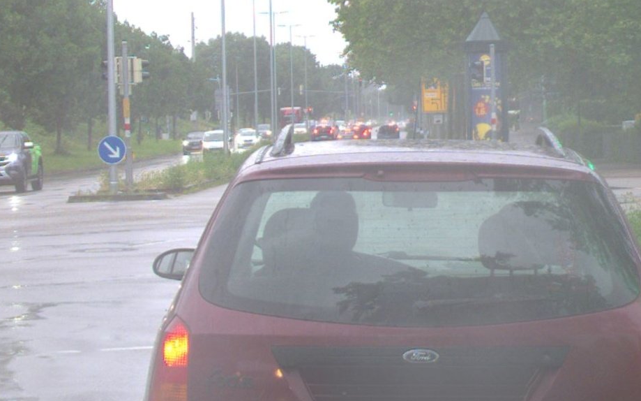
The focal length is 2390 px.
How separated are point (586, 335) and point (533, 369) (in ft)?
0.56

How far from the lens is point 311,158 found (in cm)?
651

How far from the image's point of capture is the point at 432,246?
6.46m

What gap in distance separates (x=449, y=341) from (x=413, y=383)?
16 centimetres

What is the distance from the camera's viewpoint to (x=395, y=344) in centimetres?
645

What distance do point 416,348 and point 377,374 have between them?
0.14 metres

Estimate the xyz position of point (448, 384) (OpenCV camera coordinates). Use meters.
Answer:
(0.34, 0.49, 6.43)

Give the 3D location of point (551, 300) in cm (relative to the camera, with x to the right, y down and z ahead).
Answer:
(63, 27, 649)

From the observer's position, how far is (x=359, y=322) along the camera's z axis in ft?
21.2

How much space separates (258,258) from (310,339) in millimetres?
265

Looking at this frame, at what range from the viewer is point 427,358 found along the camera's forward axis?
643 cm

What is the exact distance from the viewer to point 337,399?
6.31 meters

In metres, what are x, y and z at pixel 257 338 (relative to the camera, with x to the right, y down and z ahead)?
(-0.17, 0.37, 6.44)

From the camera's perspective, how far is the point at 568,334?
253 inches

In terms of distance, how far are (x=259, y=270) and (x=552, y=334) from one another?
811mm

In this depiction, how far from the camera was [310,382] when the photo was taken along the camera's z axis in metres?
6.45

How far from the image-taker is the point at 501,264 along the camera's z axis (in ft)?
21.4

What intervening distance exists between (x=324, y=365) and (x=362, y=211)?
16.8 inches
